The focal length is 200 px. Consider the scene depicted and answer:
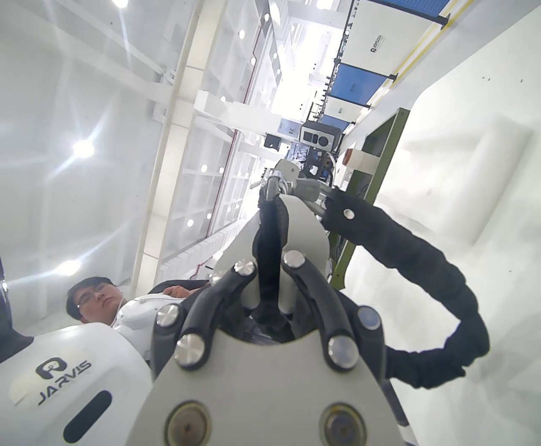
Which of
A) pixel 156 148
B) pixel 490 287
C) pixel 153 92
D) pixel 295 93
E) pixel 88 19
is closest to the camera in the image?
pixel 490 287

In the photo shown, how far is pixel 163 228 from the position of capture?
431.8 centimetres

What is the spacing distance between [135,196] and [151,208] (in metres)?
0.396

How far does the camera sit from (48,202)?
2.649m

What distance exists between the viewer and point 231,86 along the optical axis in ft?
16.962

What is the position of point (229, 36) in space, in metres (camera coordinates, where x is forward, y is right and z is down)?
(4.419, -0.926, -4.035)

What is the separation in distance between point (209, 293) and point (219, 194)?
6554 millimetres

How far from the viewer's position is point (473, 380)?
0.184 m

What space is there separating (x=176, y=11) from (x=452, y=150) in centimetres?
516.2

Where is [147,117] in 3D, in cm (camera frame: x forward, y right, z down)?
(373.9, -234.2, -184.3)

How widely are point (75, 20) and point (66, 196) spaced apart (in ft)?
7.743

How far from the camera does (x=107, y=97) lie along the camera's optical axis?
2.942 metres

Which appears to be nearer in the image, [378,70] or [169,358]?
[169,358]

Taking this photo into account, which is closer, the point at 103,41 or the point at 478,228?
the point at 478,228

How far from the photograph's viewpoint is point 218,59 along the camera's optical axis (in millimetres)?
4397

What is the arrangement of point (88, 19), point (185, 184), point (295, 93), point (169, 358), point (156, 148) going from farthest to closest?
1. point (295, 93)
2. point (185, 184)
3. point (156, 148)
4. point (88, 19)
5. point (169, 358)

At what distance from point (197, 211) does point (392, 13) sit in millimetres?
5538

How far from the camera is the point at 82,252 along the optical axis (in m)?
3.348

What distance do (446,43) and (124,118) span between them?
449.7 centimetres

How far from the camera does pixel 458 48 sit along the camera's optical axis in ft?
5.103

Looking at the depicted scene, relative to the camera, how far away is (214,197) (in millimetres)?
6364

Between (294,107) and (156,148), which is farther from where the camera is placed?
(294,107)

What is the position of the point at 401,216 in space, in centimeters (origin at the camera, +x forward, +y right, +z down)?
(44.9, 29.6, 0.5)
